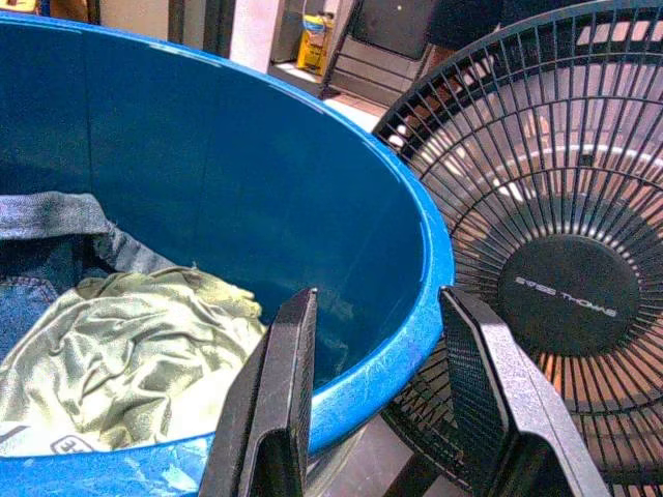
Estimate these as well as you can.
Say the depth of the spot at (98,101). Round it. 0.30 m
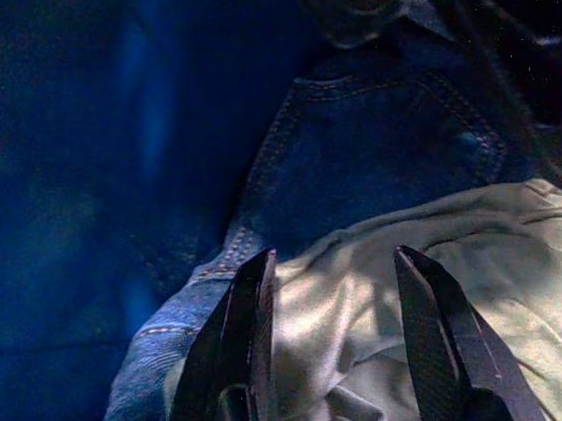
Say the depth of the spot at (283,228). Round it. 0.20 m
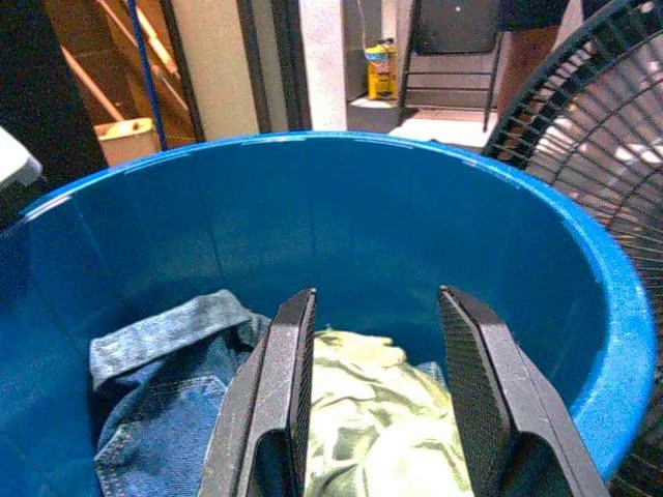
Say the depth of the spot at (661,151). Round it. 0.23 m
